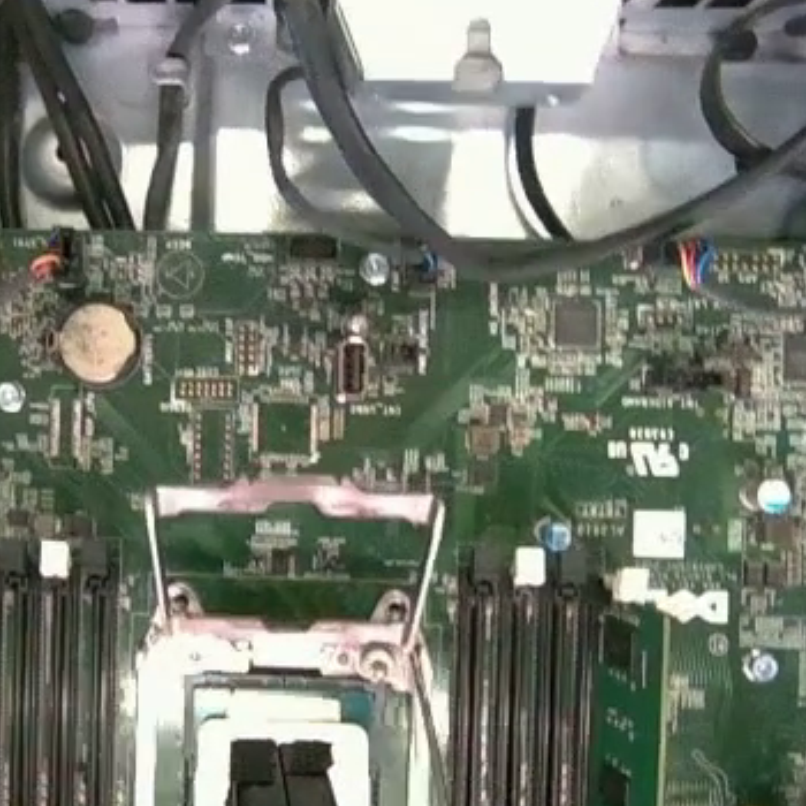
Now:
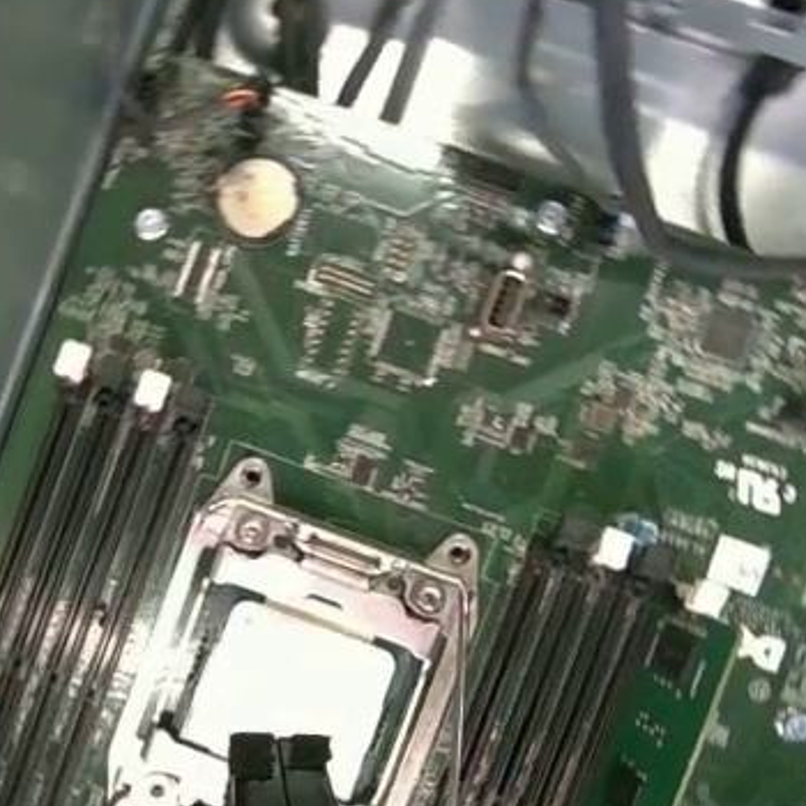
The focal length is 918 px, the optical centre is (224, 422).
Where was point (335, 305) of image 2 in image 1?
[203, 416]
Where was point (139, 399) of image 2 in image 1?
[46, 571]
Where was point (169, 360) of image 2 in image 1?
[68, 518]
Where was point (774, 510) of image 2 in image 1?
[674, 471]
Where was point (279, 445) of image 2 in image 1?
[195, 563]
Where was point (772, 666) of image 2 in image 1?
[722, 618]
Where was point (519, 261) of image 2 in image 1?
[356, 324]
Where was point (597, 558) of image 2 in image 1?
[518, 580]
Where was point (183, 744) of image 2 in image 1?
out of view
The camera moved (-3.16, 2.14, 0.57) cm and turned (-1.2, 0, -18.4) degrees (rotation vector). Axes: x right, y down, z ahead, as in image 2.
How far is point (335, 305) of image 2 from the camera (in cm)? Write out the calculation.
In image 1: (203, 416)
Lens distortion: small
Without the rotation = (203, 416) rotated by (1.2, 0, 18.4) degrees = (209, 391)
Parallax in x = 209 - 335 = -126 px
Pixels from centre = 209 - 224 = -15 px
Depth = (focal length * move right - pixels from centre * move ahead) / parallax = (918 * (-3.16) - (-15) * 0.57) / (-126) = (-2900.88 - (-8.55)) / (-126) = -2892.33 / (-126) = 23.0 cm
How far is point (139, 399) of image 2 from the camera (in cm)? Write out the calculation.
In image 1: (46, 571)
Lens distortion: small
Without the rotation = (46, 571) rotated by (1.2, 0, 18.4) degrees = (12, 488)
Parallax in x = 12 - 139 = -127 px
Pixels from centre = 12 - 224 = -212 px
Depth = (focal length * move right - pixels from centre * move ahead) / parallax = (918 * (-3.16) - (-212) * 0.57) / (-127) = (-2900.88 - (-120.84)) / (-127) = -2780.04 / (-127) = 21.9 cm
